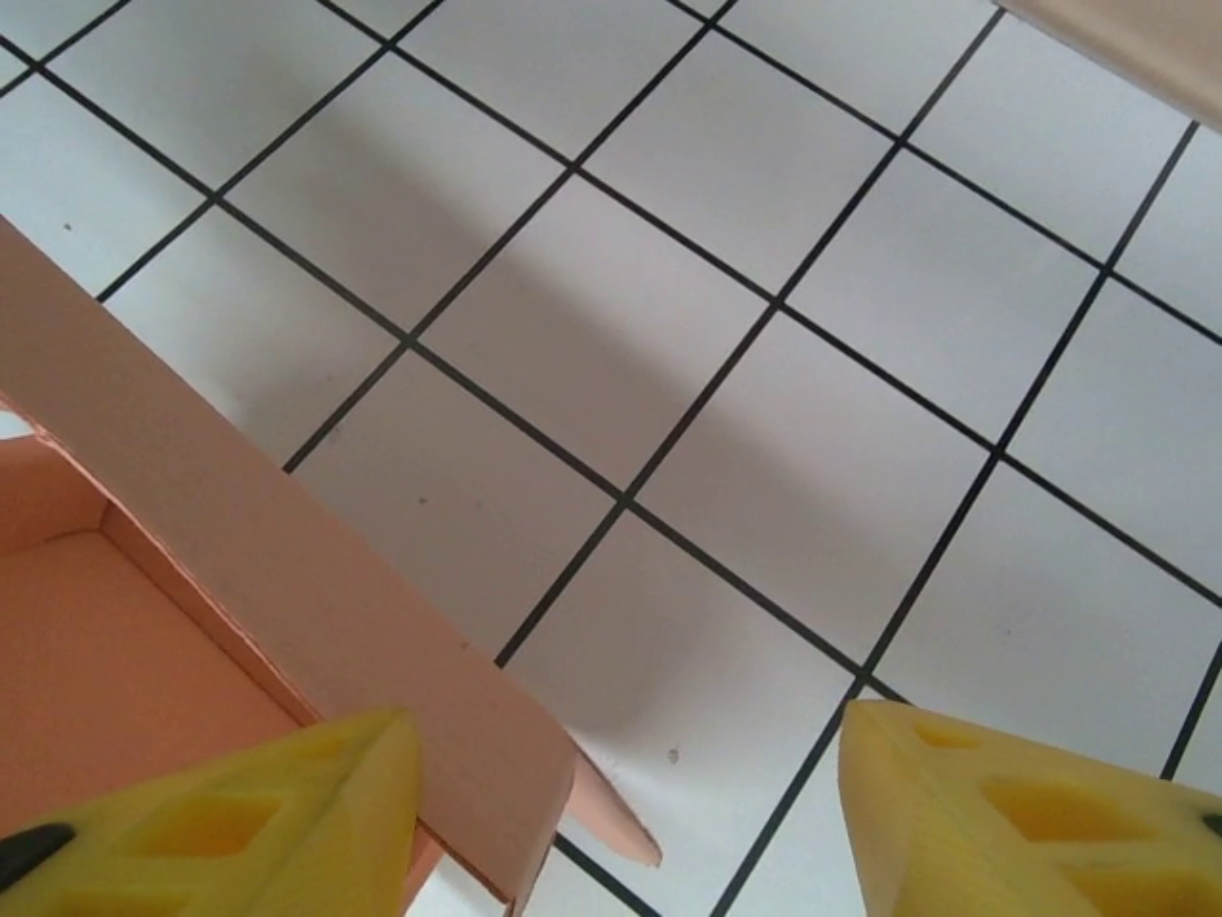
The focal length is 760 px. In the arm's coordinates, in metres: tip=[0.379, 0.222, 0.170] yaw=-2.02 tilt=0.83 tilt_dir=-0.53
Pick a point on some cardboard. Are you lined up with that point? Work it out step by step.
Cardboard: at (197, 629)
Where the gripper would land, going straight down: (581, 748)
Error right in the picture ≈ -0.117 m
Error up in the picture ≈ 0.035 m
Picture right, in the arm's axes = (cos(yaw), sin(yaw)) = (cos(-2.02), sin(-2.02)) = (-0.434, -0.901)
Picture up, in the arm's axes = (-sin(yaw), cos(yaw)) = (0.901, -0.434)
Move = error right * picture right + error up * picture up = -0.117 * (-0.434, -0.901) + 0.035 * (0.901, -0.434) = (0.082, 0.090) m
Target = tip + move = (0.379, 0.222) + (0.082, 0.090) = (0.461, 0.312) m
Distance to move = sqrt(0.082^2 + 0.090^2) = 0.122 m
Lined up (within 0.02 m)? 0.122 >= 0.02, so no
